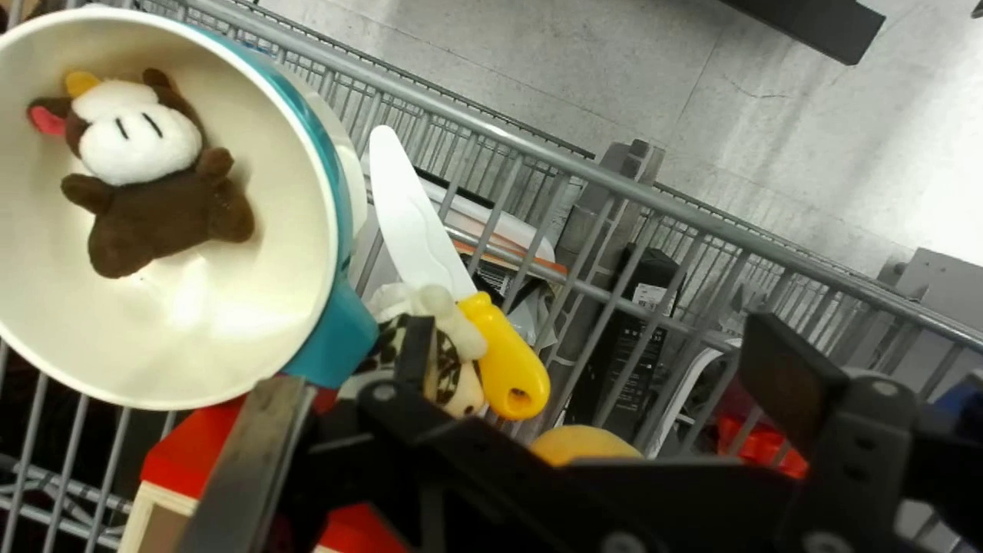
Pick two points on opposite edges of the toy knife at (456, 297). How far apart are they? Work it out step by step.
Physical size ~ 12.3 cm
Endpoints: (369, 159), (532, 416)
Size in pixels = sqrt((532 - 369)**2 + (416 - 159)**2) = 304 px
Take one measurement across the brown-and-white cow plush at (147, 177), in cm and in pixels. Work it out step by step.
Physical size ~ 6.2 cm
Endpoints: (106, 81), (179, 251)
Size in pixels = sqrt((179 - 106)**2 + (251 - 81)**2) = 185 px
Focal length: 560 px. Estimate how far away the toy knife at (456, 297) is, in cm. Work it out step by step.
Depth = focal length * physical size / size in pixels = 560 * 12.3 / 304 = 22.7 cm
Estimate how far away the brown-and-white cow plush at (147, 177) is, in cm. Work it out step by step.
Depth = focal length * physical size / size in pixels = 560 * 6.2 / 185 = 18.8 cm
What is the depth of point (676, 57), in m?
0.890
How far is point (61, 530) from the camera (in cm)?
30.5
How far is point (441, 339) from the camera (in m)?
0.212
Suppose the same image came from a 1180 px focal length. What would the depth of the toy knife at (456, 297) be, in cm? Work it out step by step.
Depth = focal length * physical size / size in pixels = 1180 * 12.3 / 304 = 47.7 cm
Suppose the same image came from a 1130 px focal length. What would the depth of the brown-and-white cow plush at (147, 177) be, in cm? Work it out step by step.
Depth = focal length * physical size / size in pixels = 1130 * 6.2 / 185 = 37.9 cm
